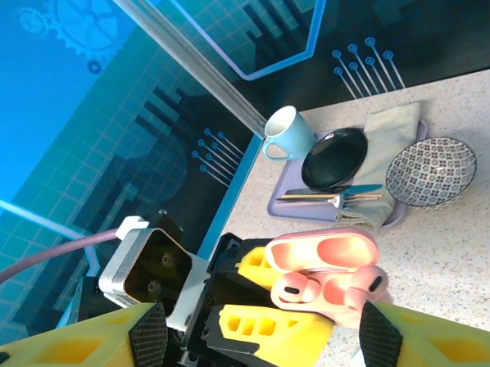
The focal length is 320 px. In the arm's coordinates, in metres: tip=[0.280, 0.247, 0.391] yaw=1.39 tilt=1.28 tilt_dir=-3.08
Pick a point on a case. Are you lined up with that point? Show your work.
Case: pixel (326, 250)
Going straight down, the gripper lands: below the image
Offset right in the image ≈ 0.000 m
Offset up in the image ≈ 0.050 m
Image right, in the arm's axes = (cos(yaw), sin(yaw)) = (cos(1.39), sin(1.39)) = (0.180, 0.984)
Image up, in the arm's axes = (-sin(yaw), cos(yaw)) = (-0.984, 0.180)
Move = offset right × image right + offset up × image up = 0.000 × (0.180, 0.984) + 0.050 × (-0.984, 0.180) = (-0.049, 0.009) m
Goal = tip + move = (0.280, 0.247) + (-0.049, 0.009) = (0.231, 0.256) m
Distance to move = √((-0.049)² + 0.009²) = 0.050 m
Lined up (within 0.02 m)? 0.050 ≥ 0.02, so no
